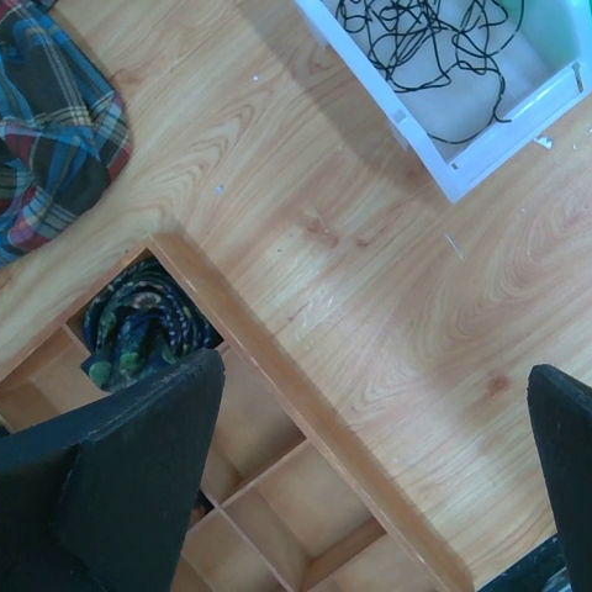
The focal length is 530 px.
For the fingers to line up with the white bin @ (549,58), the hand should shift 11.0 centimetres right.
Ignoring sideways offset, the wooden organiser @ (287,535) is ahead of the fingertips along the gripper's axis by 4.0 centimetres.
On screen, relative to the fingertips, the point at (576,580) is lower.
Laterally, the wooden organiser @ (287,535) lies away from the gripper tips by 6.7 centimetres left.
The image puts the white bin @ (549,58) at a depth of 34.7 centimetres.
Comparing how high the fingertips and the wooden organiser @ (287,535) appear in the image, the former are higher.
